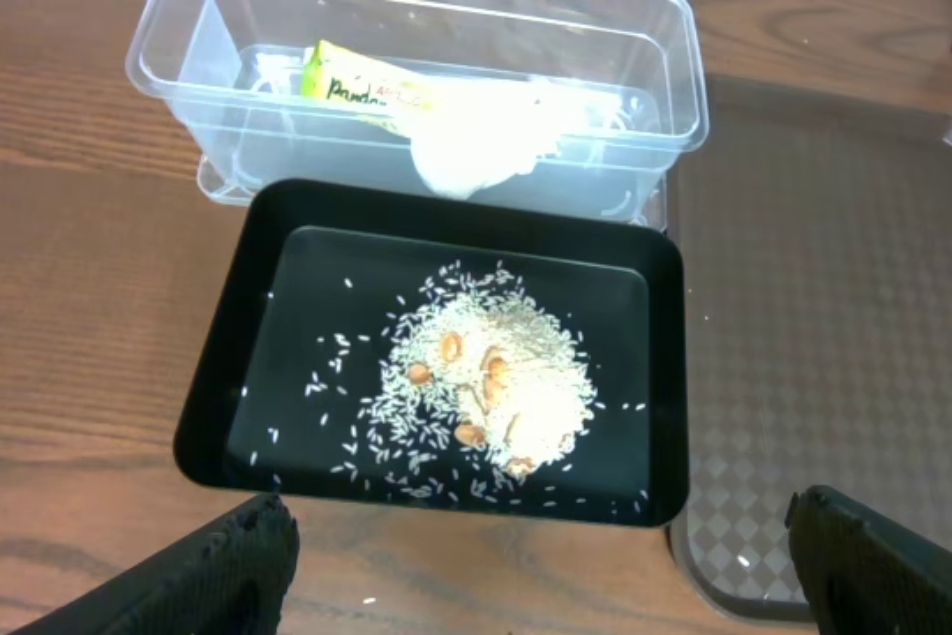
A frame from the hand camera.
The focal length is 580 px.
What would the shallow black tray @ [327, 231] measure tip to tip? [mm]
276mm

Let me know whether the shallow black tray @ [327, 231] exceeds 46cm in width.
no

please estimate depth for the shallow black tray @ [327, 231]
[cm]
38.3cm

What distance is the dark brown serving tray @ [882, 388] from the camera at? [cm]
39.4cm

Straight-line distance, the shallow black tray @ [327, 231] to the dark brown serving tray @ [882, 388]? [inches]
15.5in

